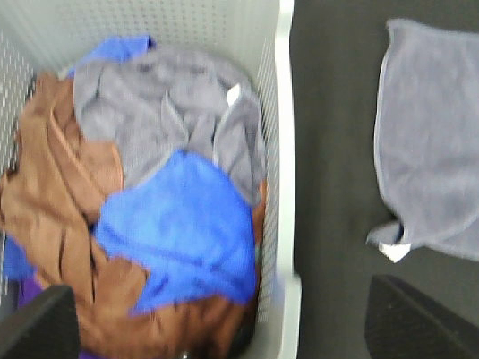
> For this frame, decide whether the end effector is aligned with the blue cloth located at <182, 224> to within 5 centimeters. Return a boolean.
false
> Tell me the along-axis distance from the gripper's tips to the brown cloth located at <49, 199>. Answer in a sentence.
Measured along the approach axis, the fingertips are short of the brown cloth located at <49, 199> by 28.2 centimeters.
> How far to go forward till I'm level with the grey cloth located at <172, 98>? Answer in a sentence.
Measured along the approach axis, the fingertips are short of the grey cloth located at <172, 98> by 35.4 centimeters.
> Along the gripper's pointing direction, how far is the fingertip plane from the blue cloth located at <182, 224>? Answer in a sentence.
The forward distance from the fingertips along the approach axis to the blue cloth located at <182, 224> is 26.8 centimeters.
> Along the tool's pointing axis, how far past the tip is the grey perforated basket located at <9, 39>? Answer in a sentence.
The forward distance from the fingertips along the approach axis to the grey perforated basket is 34.4 centimeters.
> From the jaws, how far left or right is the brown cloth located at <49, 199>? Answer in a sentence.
Centering the tool tip on the brown cloth located at <49, 199> calls for a sideways translation of 15.1 centimeters to the left.
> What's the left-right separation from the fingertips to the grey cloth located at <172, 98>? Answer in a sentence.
Compared with the fingertips, the grey cloth located at <172, 98> sits off to the side by 4.1 centimeters to the left.
